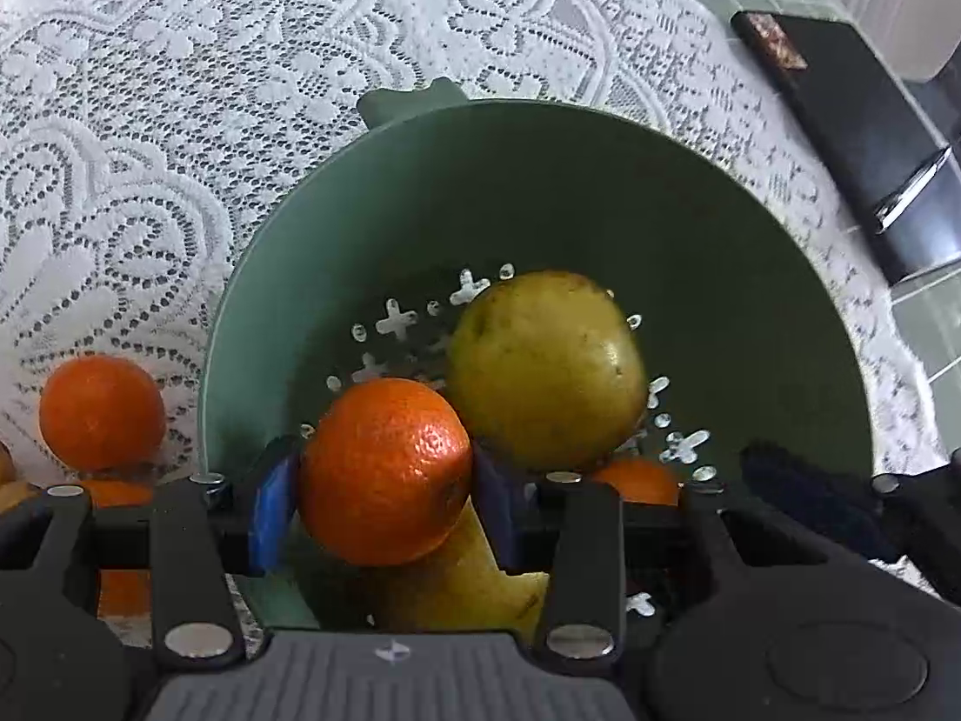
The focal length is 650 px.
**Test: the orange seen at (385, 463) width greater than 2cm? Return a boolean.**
true

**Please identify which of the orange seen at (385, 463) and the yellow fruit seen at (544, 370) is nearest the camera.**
orange

